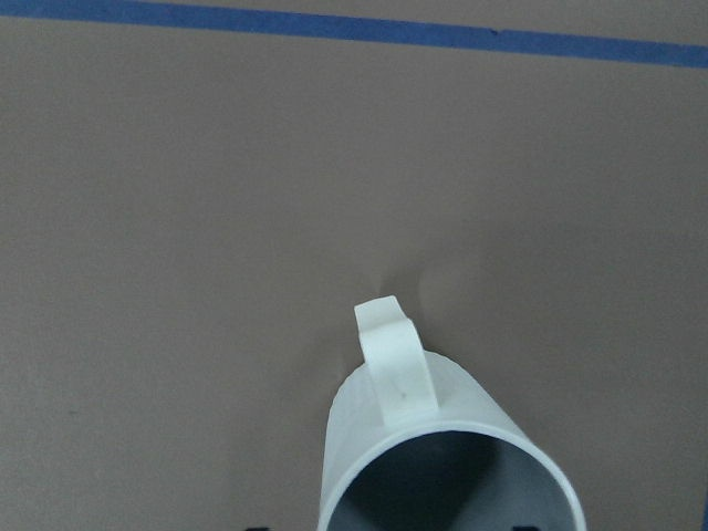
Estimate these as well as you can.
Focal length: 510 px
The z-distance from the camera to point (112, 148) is 230mm.
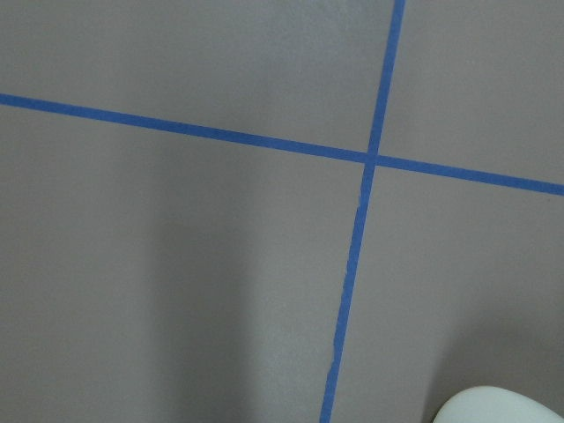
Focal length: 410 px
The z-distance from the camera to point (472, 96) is 378mm.
